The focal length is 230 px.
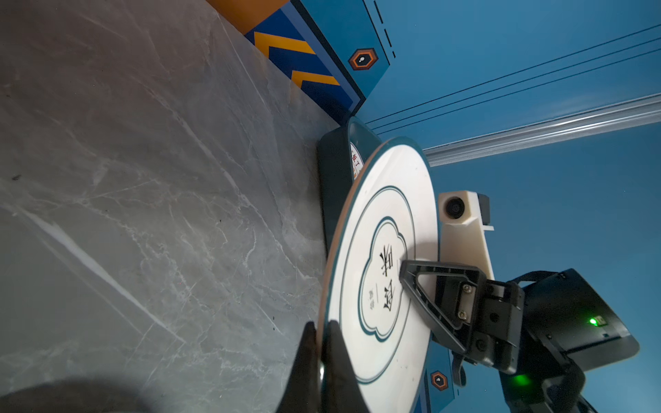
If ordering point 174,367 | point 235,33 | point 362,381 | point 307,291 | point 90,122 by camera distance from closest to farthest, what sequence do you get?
point 362,381 → point 90,122 → point 174,367 → point 235,33 → point 307,291

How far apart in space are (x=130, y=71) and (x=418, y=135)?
61.6 cm

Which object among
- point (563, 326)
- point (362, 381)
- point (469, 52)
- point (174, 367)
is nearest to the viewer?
point (362, 381)

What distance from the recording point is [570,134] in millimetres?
577

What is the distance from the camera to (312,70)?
0.385 metres

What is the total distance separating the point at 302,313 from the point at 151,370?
191 mm

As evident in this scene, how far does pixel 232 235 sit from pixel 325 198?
190 mm

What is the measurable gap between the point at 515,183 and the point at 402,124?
1.164ft

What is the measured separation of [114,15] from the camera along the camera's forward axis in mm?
178

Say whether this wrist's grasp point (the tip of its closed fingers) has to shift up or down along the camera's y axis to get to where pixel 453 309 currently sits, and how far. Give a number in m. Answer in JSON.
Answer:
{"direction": "down", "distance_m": 0.033}

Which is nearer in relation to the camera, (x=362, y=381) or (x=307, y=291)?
(x=362, y=381)

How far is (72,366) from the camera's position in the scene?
0.452 ft

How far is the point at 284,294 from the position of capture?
0.304 m

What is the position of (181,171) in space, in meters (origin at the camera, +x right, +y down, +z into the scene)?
(-0.127, -0.027, 0.208)

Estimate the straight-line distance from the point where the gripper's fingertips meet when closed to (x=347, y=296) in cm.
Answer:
2.5

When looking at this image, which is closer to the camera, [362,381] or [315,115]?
[362,381]

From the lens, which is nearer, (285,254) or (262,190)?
(262,190)

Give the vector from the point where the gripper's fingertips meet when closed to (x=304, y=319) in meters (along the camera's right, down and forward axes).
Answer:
(-0.027, 0.107, 0.239)

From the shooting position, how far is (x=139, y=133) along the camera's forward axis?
0.183 metres

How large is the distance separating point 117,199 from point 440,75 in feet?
1.602

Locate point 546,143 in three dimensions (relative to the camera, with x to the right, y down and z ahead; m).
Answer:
(0.585, -0.146, 0.606)

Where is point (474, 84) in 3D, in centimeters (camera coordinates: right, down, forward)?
(29.1, -21.2, 44.3)

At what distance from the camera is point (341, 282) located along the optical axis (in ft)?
0.337

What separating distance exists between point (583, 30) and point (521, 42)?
79 millimetres

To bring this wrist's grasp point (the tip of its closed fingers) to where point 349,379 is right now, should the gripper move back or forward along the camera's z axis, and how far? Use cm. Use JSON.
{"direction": "back", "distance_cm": 3.1}

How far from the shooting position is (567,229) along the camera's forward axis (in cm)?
56.9

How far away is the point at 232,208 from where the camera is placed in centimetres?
25.1
